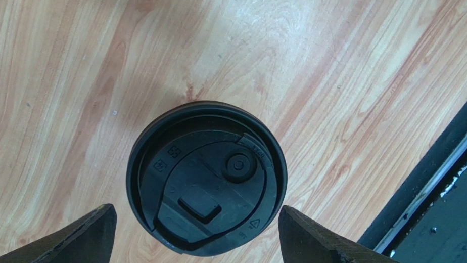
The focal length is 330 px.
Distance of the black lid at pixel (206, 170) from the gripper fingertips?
1.0 inches.

